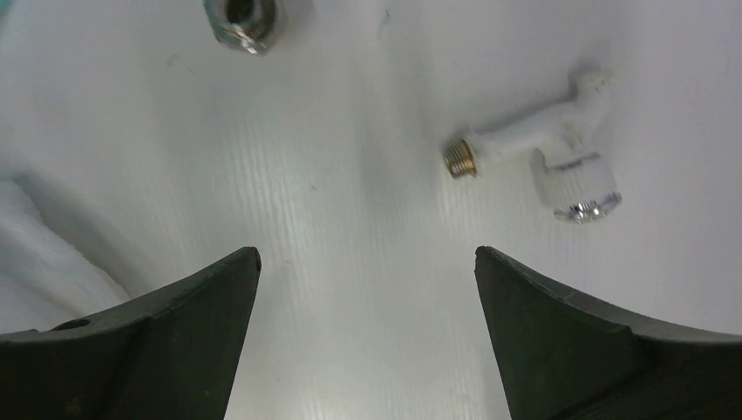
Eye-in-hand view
To centre the silver fitting at (246,21) in view, should the wrist camera pan left or right?
Options: right | left
=> left
From the camera's view, does putting your hand on the left side of the brass threaded stub at (459,159) and pushing move the brass threaded stub at (459,159) toward the silver fitting at (246,21)?
Options: no | yes
=> no
